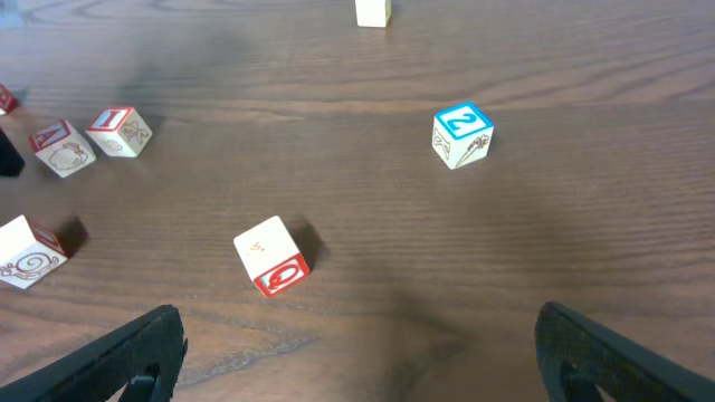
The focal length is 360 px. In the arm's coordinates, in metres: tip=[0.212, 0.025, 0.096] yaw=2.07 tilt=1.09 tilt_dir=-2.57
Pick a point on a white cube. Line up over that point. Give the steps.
White cube: at (463, 130)
Spot straight below the gripper: (382, 400)
Offset right in the picture: about 0.061 m
Offset up in the picture: about 0.151 m
Picture right, in the arm's axes = (cos(yaw), sin(yaw)) = (cos(2.07), sin(2.07)) = (-0.479, 0.878)
Picture up, in the arm's axes = (-sin(yaw), cos(yaw)) = (-0.878, -0.479)
Move = offset right * picture right + offset up * picture up = 0.061 * (-0.479, 0.878) + 0.151 * (-0.878, -0.479) = (-0.162, -0.019) m
New position = tip + move = (0.212, 0.025) + (-0.162, -0.019) = (0.050, 0.006) m
Distance to move = sqrt((-0.162)^2 + (-0.019)^2) = 0.163 m
Already lined up (within 0.02 m)? 0.163 >= 0.02, so no
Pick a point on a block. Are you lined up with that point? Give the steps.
Block: at (269, 252)
Spot straight below the gripper: (382, 400)
Offset right in the picture: about -0.059 m
Offset up in the picture: about 0.071 m
Picture right, in the arm's axes = (cos(yaw), sin(yaw)) = (cos(2.07), sin(2.07)) = (-0.479, 0.878)
Picture up, in the arm's axes = (-sin(yaw), cos(yaw)) = (-0.878, -0.479)
Move = offset right * picture right + offset up * picture up = -0.059 * (-0.479, 0.878) + 0.071 * (-0.878, -0.479) = (-0.034, -0.086) m
New position = tip + move = (0.212, 0.025) + (-0.034, -0.086) = (0.178, -0.061) m
Distance to move = sqrt((-0.034)^2 + (-0.086)^2) = 0.092 m
Lined up (within 0.02 m)? 0.092 >= 0.02, so no
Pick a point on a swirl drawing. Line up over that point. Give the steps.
Swirl drawing: at (36, 264)
Spot straight below the gripper: (382, 400)
Offset right in the picture: about -0.221 m
Offset up in the picture: about 0.077 m
Picture right, in the arm's axes = (cos(yaw), sin(yaw)) = (cos(2.07), sin(2.07)) = (-0.479, 0.878)
Picture up, in the arm's axes = (-sin(yaw), cos(yaw)) = (-0.878, -0.479)
Move = offset right * picture right + offset up * picture up = -0.221 * (-0.479, 0.878) + 0.077 * (-0.878, -0.479) = (0.038, -0.231) m
New position = tip + move = (0.212, 0.025) + (0.038, -0.231) = (0.250, -0.206) m
Distance to move = sqrt(0.038^2 + (-0.231)^2) = 0.234 m
Already lined up (within 0.02 m)? 0.234 >= 0.02, so no
